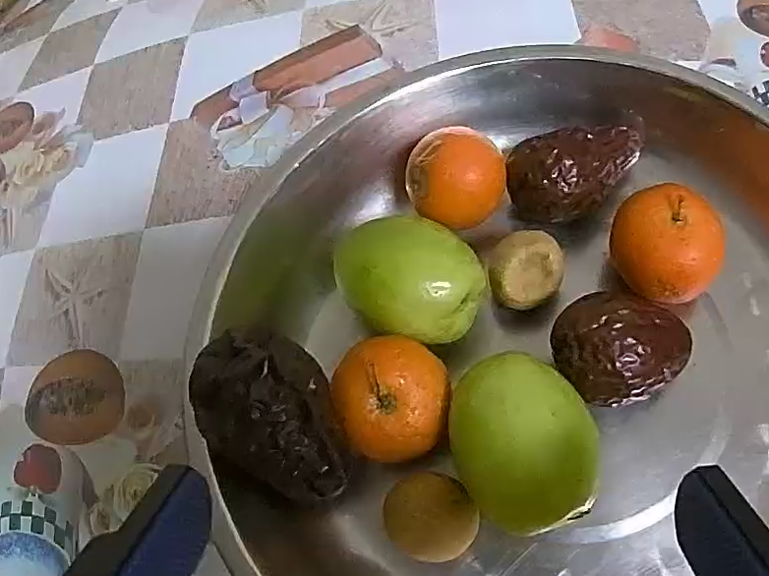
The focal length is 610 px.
Estimate how far from the lens the green fruit at x=520, y=430 is. I need it in m.
0.150 m
width of the green fruit at x=520, y=430? I need it in m.
0.038 m
